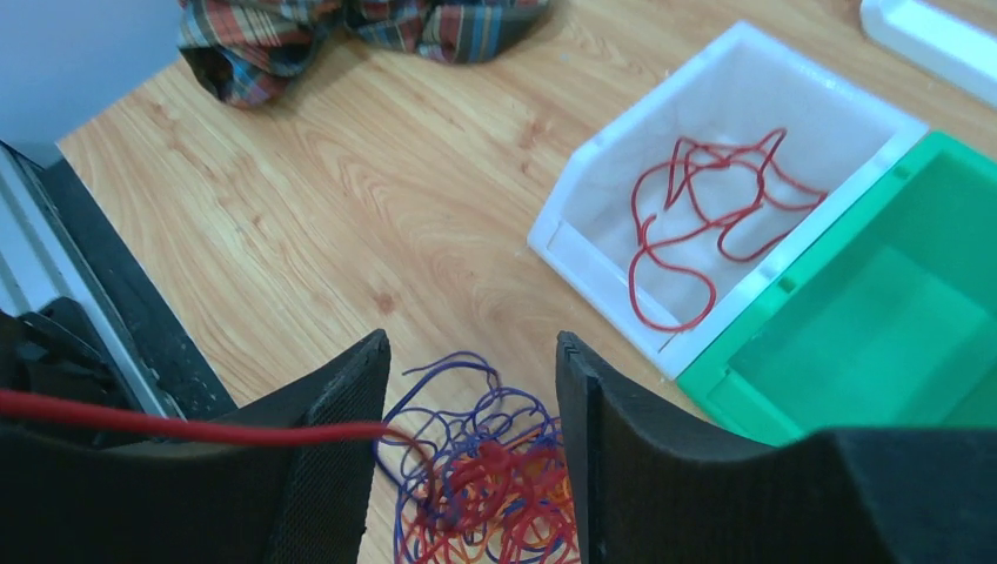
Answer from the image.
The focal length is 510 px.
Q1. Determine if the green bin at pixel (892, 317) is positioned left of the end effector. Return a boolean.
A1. false

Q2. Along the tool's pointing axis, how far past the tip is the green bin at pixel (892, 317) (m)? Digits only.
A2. 0.094

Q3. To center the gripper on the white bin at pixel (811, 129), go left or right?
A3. right

